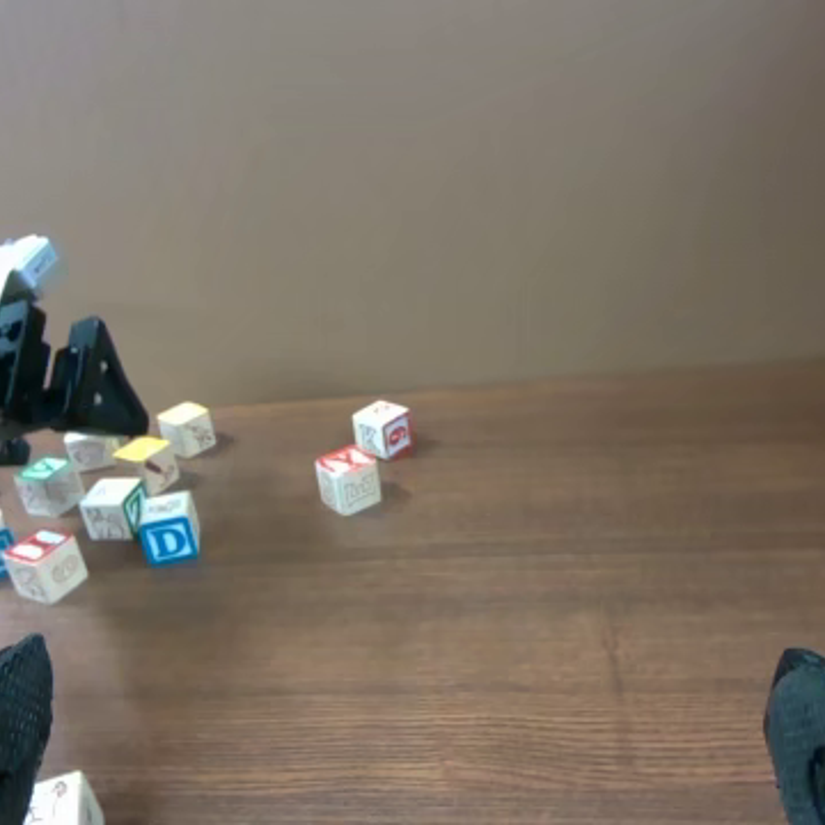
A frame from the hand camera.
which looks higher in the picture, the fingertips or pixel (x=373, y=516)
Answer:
Pixel (x=373, y=516).
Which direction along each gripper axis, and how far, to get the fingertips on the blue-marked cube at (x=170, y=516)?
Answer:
Left: 143mm, down: 167mm, forward: 298mm.
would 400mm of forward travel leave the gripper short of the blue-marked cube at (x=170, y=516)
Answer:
No.
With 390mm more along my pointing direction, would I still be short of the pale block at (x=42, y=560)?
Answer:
No.
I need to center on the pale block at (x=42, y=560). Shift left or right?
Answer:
Left.
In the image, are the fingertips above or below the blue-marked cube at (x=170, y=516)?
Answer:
Below.
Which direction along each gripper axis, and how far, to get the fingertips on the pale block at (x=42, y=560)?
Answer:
Left: 207mm, down: 177mm, forward: 268mm.
